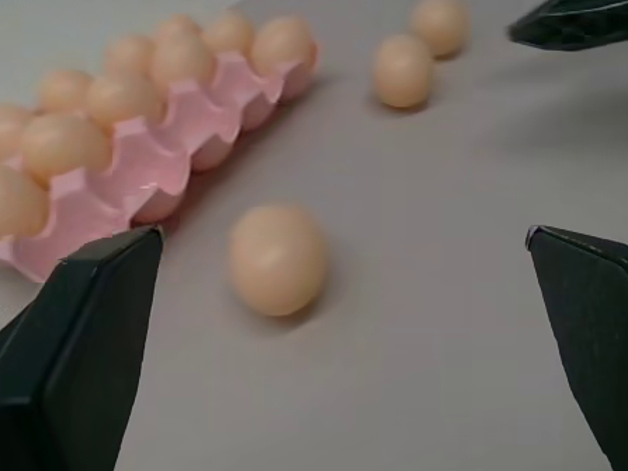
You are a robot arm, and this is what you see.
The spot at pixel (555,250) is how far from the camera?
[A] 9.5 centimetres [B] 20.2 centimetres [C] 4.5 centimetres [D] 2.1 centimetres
A
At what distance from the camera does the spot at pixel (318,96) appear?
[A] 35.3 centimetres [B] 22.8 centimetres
A
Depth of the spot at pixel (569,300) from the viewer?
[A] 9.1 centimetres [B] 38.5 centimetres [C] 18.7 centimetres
A
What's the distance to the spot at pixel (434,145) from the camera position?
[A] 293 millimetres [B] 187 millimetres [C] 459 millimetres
A
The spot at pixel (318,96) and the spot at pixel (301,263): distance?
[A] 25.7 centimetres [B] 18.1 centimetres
B
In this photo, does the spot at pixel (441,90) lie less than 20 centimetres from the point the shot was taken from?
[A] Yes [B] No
B
